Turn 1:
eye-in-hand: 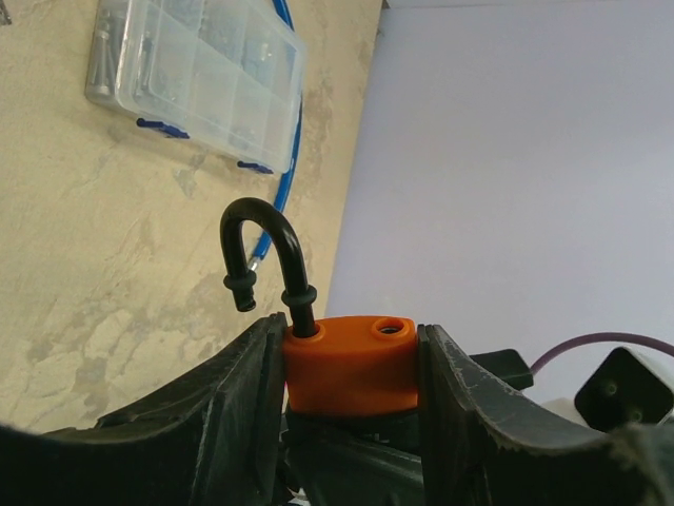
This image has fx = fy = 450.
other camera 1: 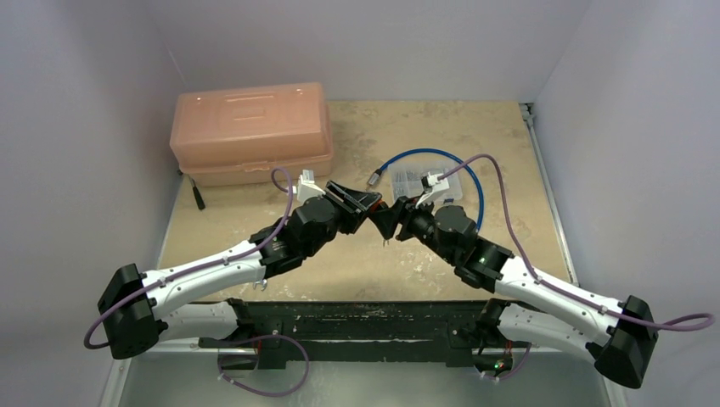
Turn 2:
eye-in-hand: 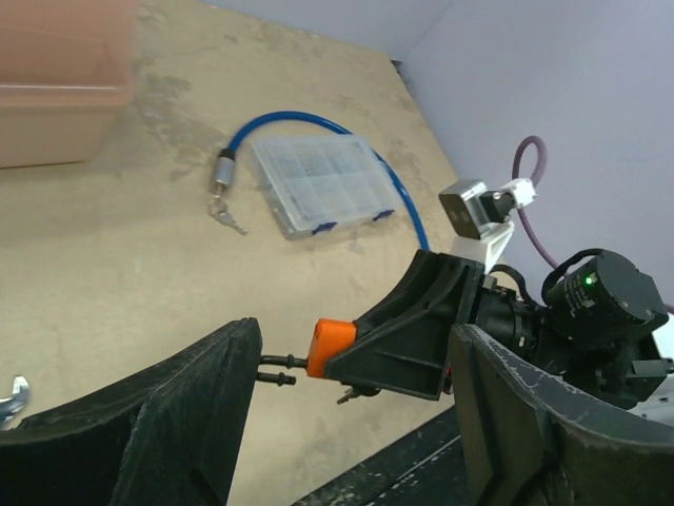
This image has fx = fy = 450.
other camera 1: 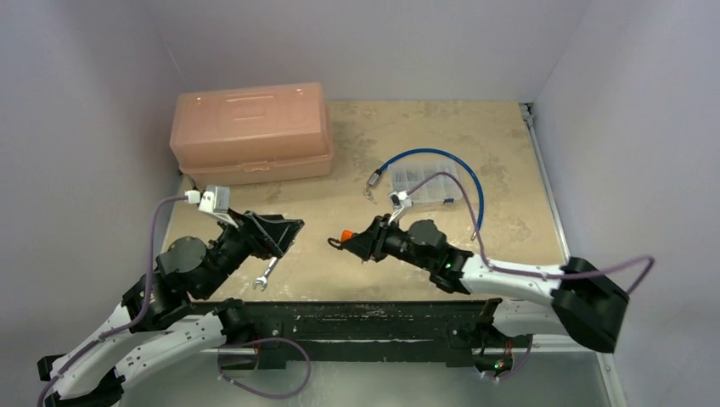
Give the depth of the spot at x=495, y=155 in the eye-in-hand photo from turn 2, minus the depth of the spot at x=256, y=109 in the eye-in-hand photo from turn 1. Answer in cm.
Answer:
47.4 cm.
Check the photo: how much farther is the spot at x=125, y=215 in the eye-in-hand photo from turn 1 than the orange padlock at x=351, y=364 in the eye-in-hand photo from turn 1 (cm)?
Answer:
21.8 cm.
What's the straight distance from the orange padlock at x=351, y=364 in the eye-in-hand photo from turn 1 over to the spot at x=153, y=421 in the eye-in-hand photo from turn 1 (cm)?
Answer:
7.0 cm.
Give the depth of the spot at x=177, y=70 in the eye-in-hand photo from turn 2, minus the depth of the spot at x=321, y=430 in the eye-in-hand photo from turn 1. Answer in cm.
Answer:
48.3 cm.
